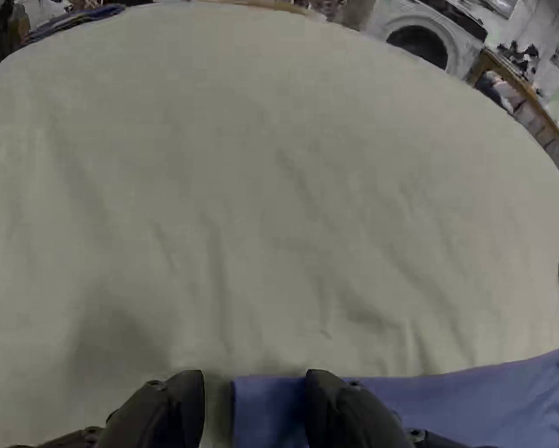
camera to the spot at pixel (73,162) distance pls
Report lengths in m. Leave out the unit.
0.133
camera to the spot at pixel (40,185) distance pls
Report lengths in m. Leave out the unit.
0.122
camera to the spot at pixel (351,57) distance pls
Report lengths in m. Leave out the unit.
0.323
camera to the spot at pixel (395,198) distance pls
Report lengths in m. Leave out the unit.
0.175
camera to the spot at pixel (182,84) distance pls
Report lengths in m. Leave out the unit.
0.189
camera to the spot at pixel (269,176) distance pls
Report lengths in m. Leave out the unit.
0.158
